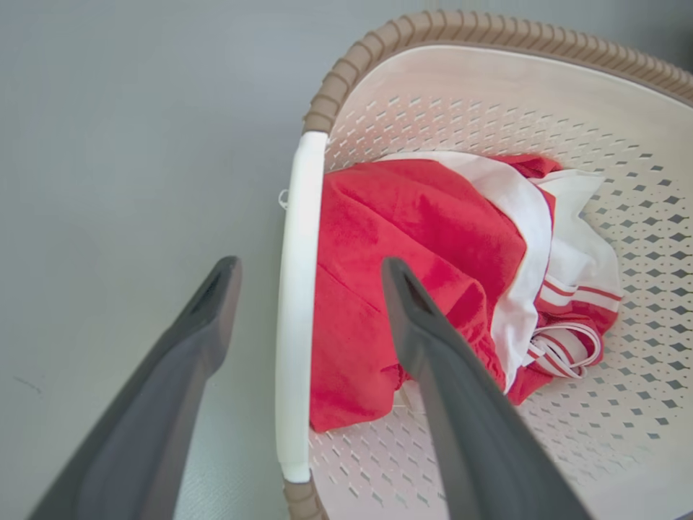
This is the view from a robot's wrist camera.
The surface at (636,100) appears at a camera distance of 20.1 centimetres.
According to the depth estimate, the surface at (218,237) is 24.4 centimetres from the camera.
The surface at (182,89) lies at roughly 23.3 centimetres from the camera.
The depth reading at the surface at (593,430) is 25.8 centimetres.
